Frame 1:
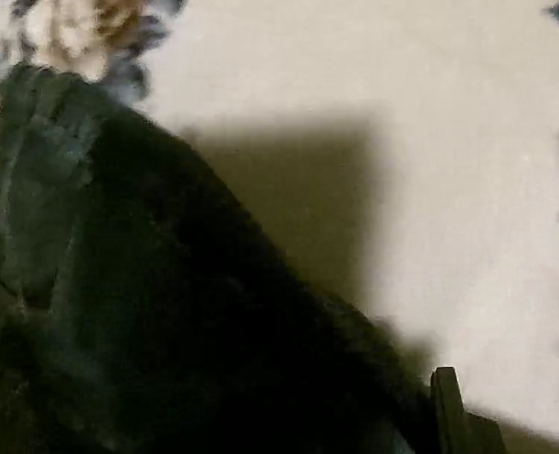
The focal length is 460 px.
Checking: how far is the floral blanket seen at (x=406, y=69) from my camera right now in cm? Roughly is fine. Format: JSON {"estimate_cm": 22}
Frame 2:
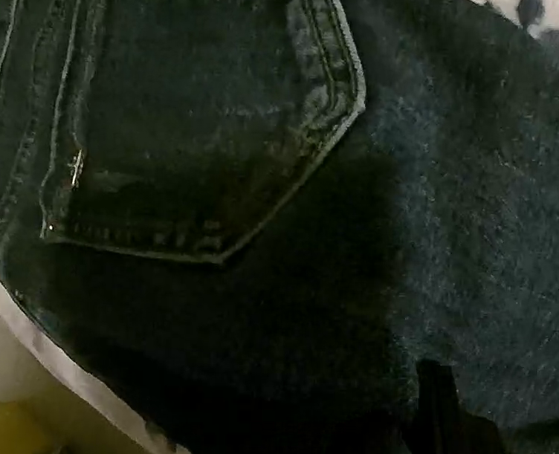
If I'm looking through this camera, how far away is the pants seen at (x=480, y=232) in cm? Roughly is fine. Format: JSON {"estimate_cm": 13}
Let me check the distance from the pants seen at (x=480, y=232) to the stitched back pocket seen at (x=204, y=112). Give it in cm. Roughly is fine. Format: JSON {"estimate_cm": 10}
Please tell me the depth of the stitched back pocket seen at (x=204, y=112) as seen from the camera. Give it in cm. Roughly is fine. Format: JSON {"estimate_cm": 15}
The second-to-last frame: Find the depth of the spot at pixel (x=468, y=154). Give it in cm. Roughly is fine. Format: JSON {"estimate_cm": 21}
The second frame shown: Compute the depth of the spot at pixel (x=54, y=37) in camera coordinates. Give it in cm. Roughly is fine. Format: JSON {"estimate_cm": 17}
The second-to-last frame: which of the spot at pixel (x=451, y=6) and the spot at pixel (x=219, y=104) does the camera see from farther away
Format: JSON {"estimate": "spot at pixel (x=219, y=104)"}
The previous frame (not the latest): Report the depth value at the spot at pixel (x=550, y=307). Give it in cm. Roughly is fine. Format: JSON {"estimate_cm": 19}
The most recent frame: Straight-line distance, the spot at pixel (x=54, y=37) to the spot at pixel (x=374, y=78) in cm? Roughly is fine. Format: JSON {"estimate_cm": 14}
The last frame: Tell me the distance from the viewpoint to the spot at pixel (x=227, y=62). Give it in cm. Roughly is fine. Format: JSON {"estimate_cm": 15}
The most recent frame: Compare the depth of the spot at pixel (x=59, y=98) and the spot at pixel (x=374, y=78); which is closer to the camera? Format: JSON {"estimate": "spot at pixel (x=374, y=78)"}
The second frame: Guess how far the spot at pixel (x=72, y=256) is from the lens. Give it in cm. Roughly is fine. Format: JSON {"estimate_cm": 16}
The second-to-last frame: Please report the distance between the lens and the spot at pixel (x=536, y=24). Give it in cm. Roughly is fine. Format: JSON {"estimate_cm": 19}
